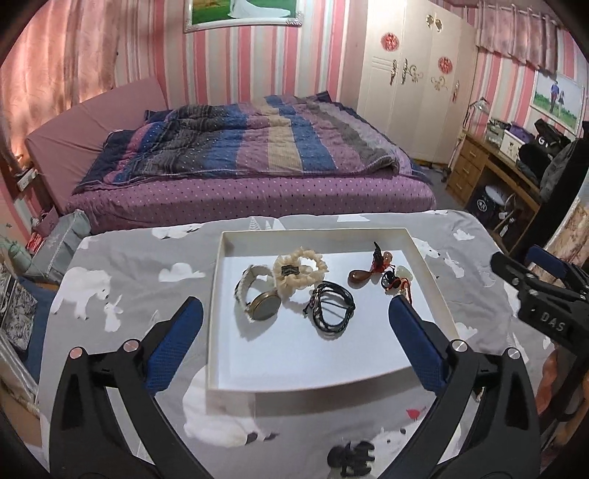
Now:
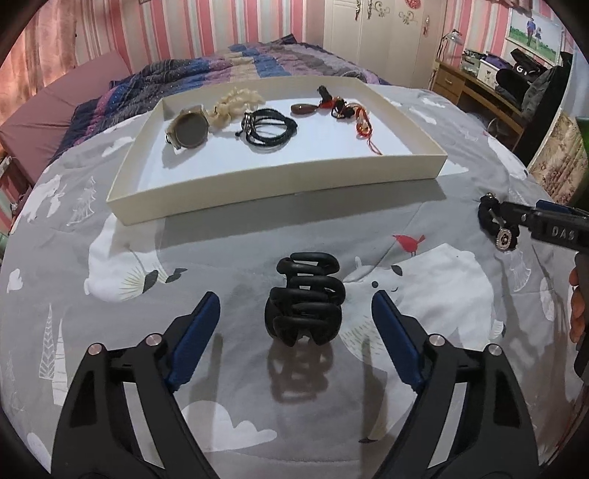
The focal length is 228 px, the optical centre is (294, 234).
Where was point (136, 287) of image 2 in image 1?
[240, 441]
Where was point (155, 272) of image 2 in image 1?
[255, 433]
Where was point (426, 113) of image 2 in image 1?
[457, 261]
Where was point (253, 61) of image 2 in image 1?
[290, 124]
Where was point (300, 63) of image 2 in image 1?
[336, 134]
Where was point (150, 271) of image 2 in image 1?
[250, 432]
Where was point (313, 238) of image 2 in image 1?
[359, 417]
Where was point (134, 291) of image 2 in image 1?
[239, 443]
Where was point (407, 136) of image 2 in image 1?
[437, 312]
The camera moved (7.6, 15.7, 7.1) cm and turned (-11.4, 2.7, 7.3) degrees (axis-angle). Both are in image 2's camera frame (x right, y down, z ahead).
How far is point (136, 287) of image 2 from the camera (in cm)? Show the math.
Match in image 1: (240, 441)
Lens distortion: too large to triangulate
Depth by eye ≈ 13.7 cm
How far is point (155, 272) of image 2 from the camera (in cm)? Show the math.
Match in image 1: (255, 433)
Lens distortion: too large to triangulate
Depth by eye ≈ 14.5 cm
